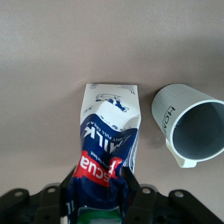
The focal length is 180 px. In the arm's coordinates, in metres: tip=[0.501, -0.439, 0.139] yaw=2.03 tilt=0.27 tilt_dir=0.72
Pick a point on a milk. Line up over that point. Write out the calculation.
Milk: pixel (108, 140)
Spot straight below the gripper: (100, 122)
Gap right in the image ≈ 0.007 m
Gap up in the image ≈ 0.039 m, ignoring height (the point only appears below the landing spot because of the viewpoint)
Image right, in the arm's axes = (cos(yaw), sin(yaw)) = (cos(2.03), sin(2.03)) = (-0.443, 0.896)
Image up, in the arm's axes = (-sin(yaw), cos(yaw)) = (-0.896, -0.443)
Move = gap right × image right + gap up × image up = 0.007 × (-0.443, 0.896) + 0.039 × (-0.896, -0.443) = (-0.038, -0.011) m
New position = tip + move = (0.501, -0.439) + (-0.038, -0.011) = (0.463, -0.450) m
Distance to move = √((-0.038)² + (-0.011)²) = 0.040 m
Lined up already (within 0.02 m)? 0.040 ≥ 0.02, so no
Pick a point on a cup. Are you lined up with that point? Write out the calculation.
Cup: pixel (194, 125)
Spot straight below the gripper: (100, 122)
Gap right in the image ≈ 0.143 m
Gap up in the image ≈ 0.003 m
Image right, in the arm's axes = (cos(yaw), sin(yaw)) = (cos(2.03), sin(2.03)) = (-0.443, 0.896)
Image up, in the arm's axes = (-sin(yaw), cos(yaw)) = (-0.896, -0.443)
Move = gap right × image right + gap up × image up = 0.143 × (-0.443, 0.896) + 0.003 × (-0.896, -0.443) = (-0.066, 0.127) m
New position = tip + move = (0.501, -0.439) + (-0.066, 0.127) = (0.435, -0.312) m
Distance to move = √((-0.066)² + 0.127²) = 0.143 m
Lined up (within 0.02 m)? 0.143 ≥ 0.02, so no
